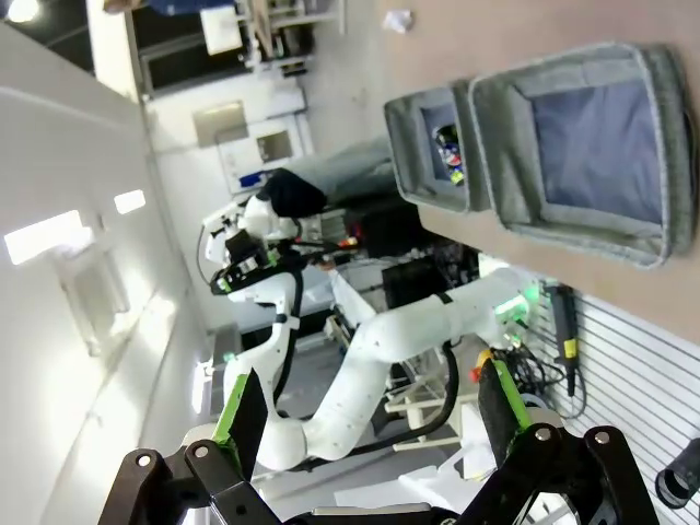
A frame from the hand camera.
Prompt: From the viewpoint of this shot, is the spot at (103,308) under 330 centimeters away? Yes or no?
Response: yes

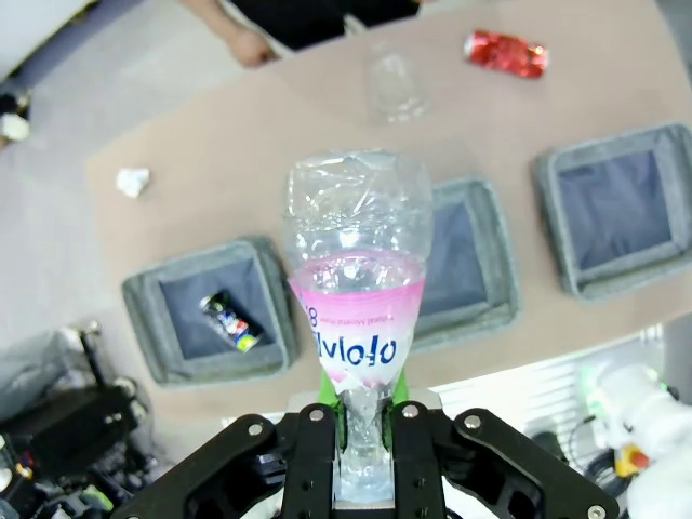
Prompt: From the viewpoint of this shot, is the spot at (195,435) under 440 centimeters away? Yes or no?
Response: yes

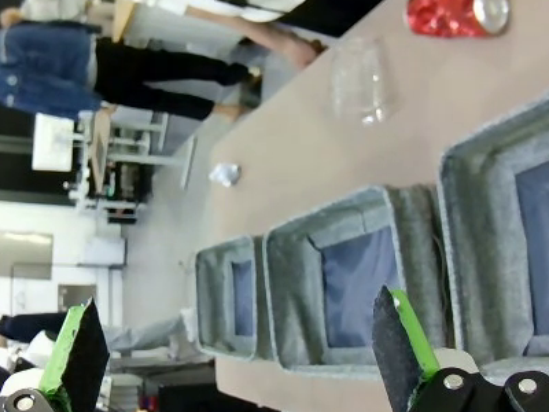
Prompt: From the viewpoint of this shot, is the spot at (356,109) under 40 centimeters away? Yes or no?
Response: no

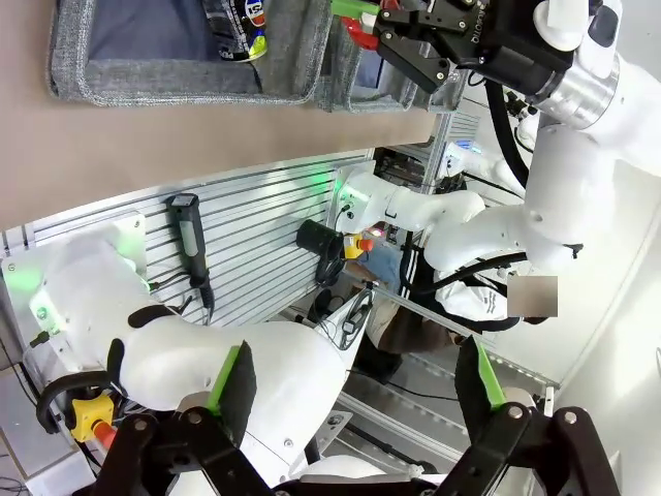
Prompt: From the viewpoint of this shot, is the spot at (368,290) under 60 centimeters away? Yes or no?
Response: no

